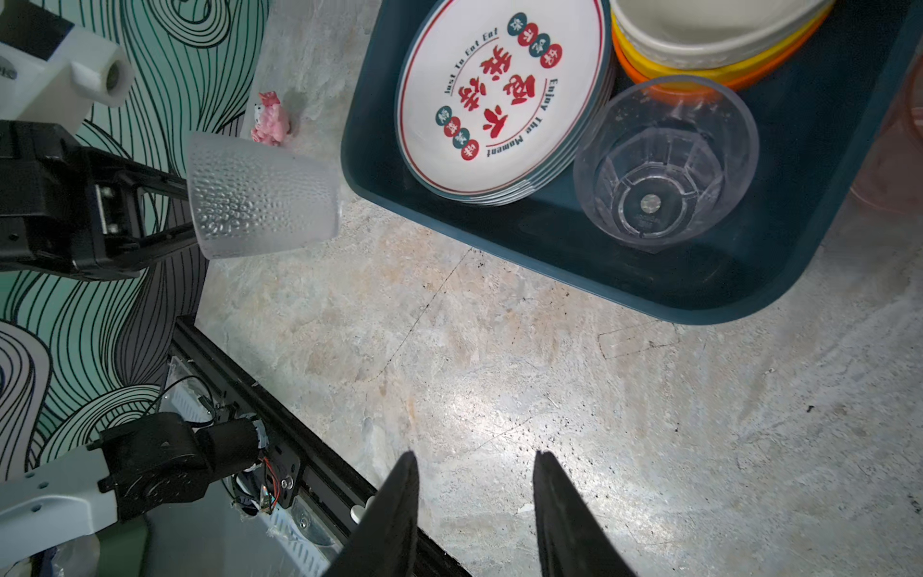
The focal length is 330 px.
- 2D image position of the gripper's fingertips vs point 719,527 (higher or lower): higher
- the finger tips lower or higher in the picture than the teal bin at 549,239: lower
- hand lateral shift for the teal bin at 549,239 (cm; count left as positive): -6.9
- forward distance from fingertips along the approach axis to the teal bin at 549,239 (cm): 20.6
